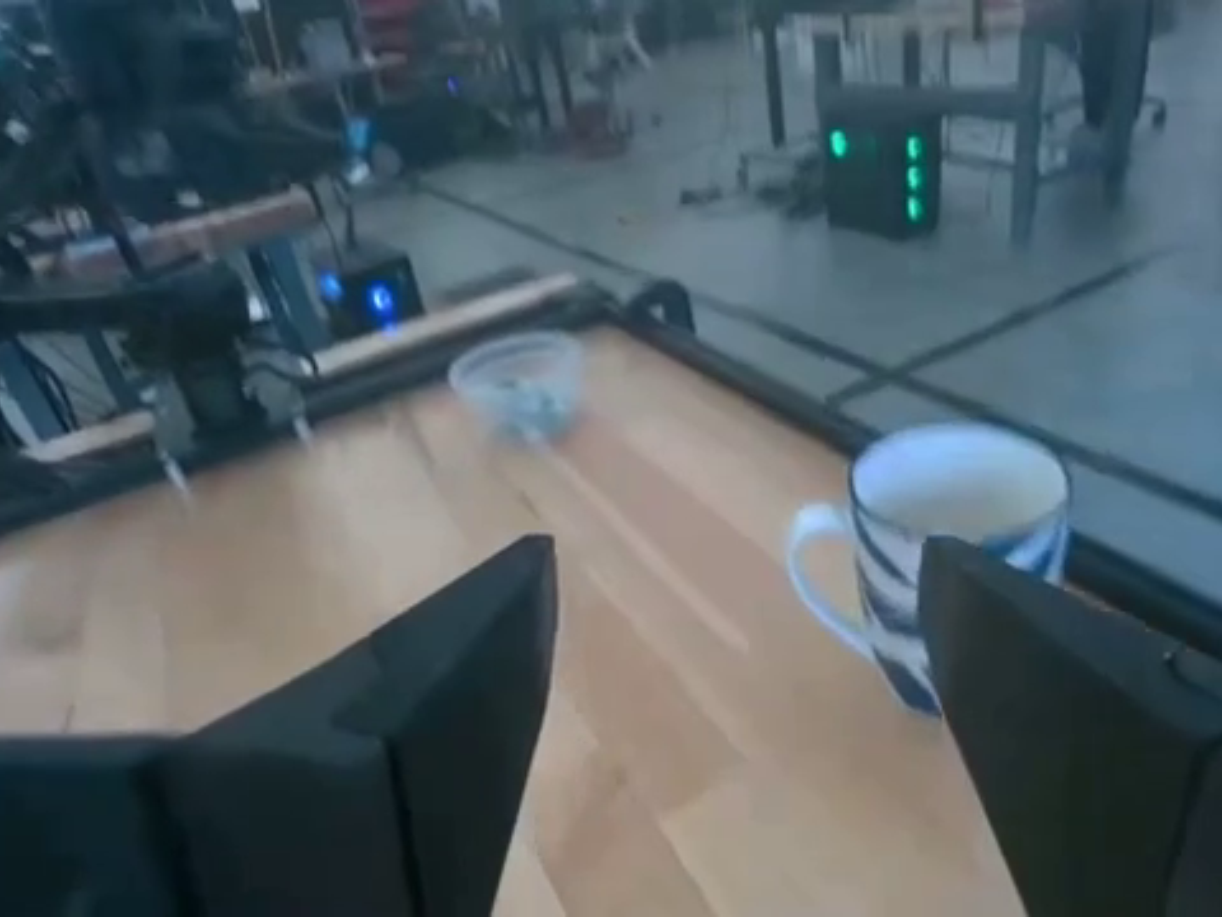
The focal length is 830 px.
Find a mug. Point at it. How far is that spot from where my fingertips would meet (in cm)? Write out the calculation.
Where the fingertips would meet: pixel (737, 599), depth ≈ 10.9 cm
Mug: pixel (966, 482), depth ≈ 37.1 cm
Ahead = object depth − fingertip depth = 37.1 − 10.9 = 26.2 cm
Right of the fingertips ≈ 12.8 cm
Down from the fingertips ≈ -0.8 cm
Distance = √(ahead² + right² + down²) = √(26.2² + 12.8² + (-0.8)²) = 29.2 cm
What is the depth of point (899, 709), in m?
0.376
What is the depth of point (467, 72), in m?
4.453
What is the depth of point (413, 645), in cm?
7.6
